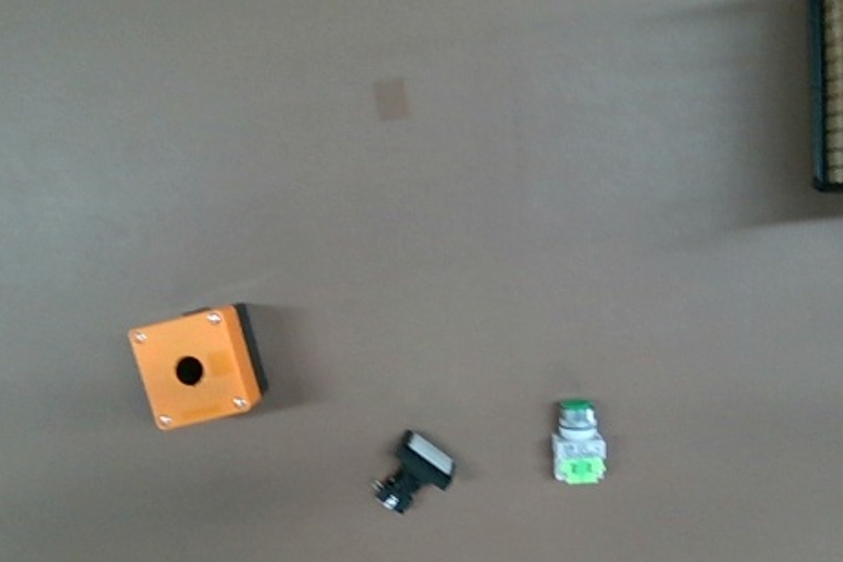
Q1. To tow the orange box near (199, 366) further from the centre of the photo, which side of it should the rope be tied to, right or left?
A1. Left

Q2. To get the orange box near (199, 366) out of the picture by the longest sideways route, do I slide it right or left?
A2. Right

